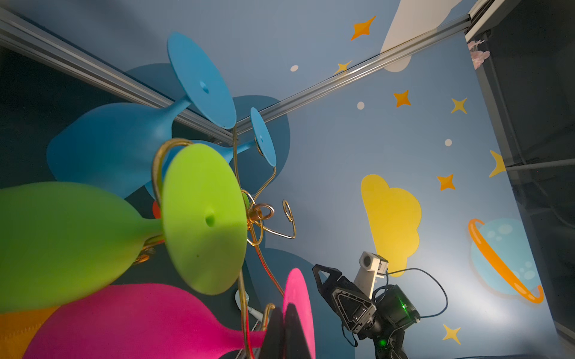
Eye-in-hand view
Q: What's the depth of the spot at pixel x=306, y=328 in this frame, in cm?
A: 12.1 cm from the camera.
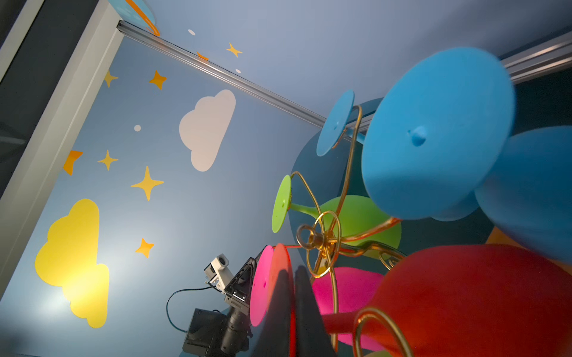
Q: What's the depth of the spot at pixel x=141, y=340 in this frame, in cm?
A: 71.1 cm from the camera.
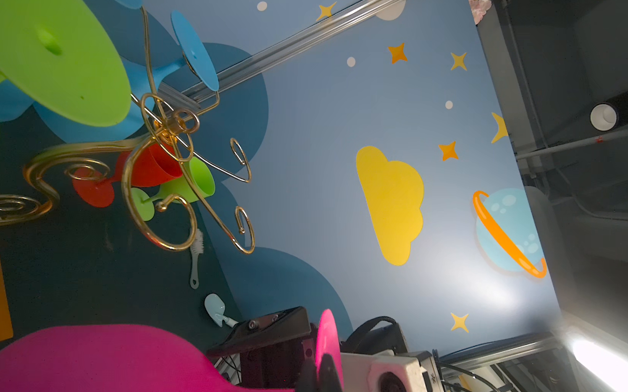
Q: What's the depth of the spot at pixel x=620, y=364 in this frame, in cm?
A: 52.5 cm from the camera.
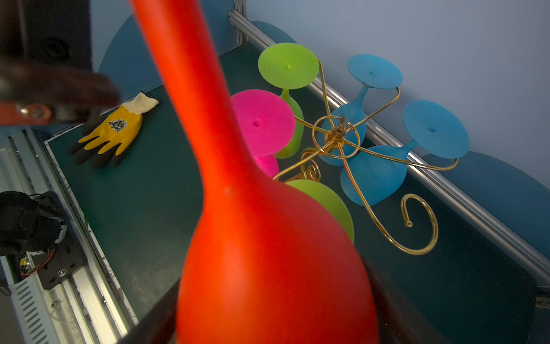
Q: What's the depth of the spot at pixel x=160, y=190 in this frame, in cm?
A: 50.2 cm from the camera.
